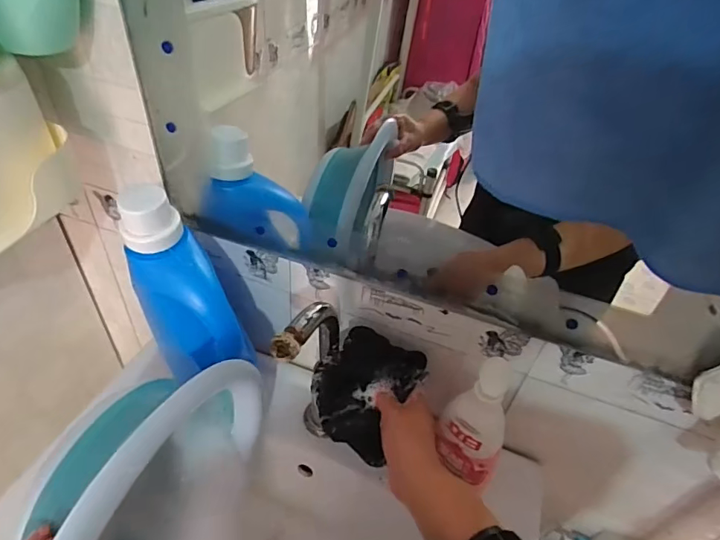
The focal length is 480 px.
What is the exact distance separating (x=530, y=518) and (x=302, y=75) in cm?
112.9

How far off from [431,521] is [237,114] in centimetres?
93.9

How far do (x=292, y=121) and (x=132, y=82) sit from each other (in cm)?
84.1

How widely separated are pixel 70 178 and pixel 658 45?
0.49 meters

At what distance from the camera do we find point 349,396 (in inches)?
20.39

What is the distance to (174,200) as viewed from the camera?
563mm

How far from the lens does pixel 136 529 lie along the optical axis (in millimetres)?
506

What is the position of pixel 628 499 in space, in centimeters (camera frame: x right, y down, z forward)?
(36.3, 31.1, 64.6)

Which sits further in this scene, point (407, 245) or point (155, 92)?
point (407, 245)

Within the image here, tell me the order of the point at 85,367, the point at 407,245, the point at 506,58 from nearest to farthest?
1. the point at 506,58
2. the point at 85,367
3. the point at 407,245

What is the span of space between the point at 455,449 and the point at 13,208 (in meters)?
0.50

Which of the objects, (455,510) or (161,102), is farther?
(161,102)

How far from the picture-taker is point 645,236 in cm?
24.7

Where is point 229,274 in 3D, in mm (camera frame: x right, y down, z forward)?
(-173, 6, 632)

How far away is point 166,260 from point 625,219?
0.42 m

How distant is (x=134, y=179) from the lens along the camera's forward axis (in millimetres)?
573

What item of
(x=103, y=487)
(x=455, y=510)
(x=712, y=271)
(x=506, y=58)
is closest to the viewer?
(x=712, y=271)

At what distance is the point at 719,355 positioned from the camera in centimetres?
44.5

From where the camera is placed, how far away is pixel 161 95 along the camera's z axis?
47.8 cm

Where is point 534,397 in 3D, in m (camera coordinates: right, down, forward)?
(0.208, 0.152, 0.568)

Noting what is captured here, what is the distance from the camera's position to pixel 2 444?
712 millimetres

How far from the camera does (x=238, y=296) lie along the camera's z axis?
65.5 centimetres

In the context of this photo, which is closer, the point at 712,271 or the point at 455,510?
the point at 712,271
